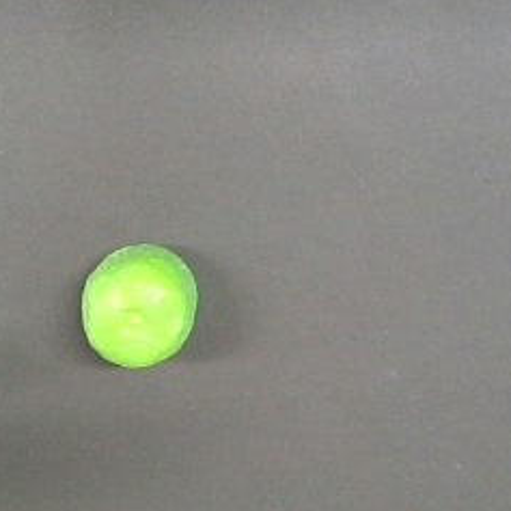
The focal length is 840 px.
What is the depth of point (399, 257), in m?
0.572
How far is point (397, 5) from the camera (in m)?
0.546
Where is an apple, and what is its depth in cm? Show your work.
Position in the image: (139, 307)
Opposite edges: (139, 244), (139, 369)
Size in pixels = 369 - 244 = 125 px
Real size ~ 7.7 cm
Distance from the camera = focal length * real size / size in pixels = 840 * 7.7 / 125 = 51.7 cm
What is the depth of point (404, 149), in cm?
56.1
